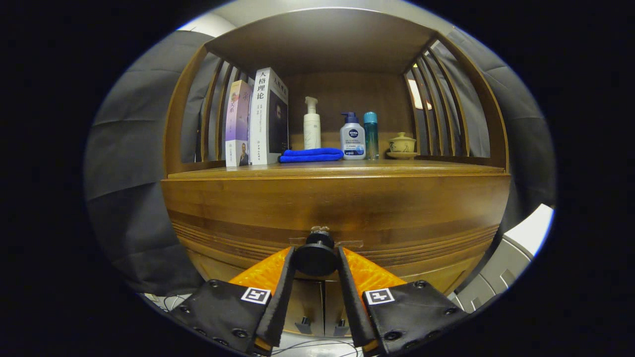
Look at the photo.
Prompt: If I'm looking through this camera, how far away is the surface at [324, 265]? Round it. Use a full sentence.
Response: The distance between the lens and the surface at [324, 265] is 0.12 meters.

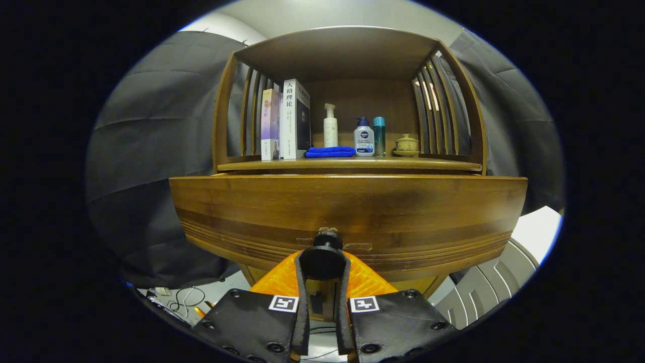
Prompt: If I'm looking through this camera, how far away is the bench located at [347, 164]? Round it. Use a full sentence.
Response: The distance between the lens and the bench located at [347, 164] is 0.25 meters.

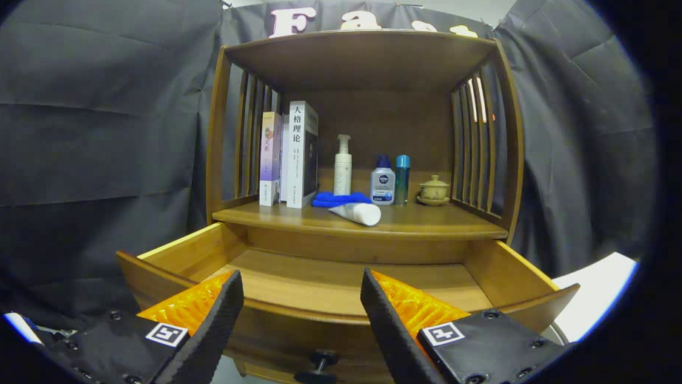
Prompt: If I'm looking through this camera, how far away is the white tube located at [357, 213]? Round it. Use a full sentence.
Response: The distance between the lens and the white tube located at [357, 213] is 0.39 meters.

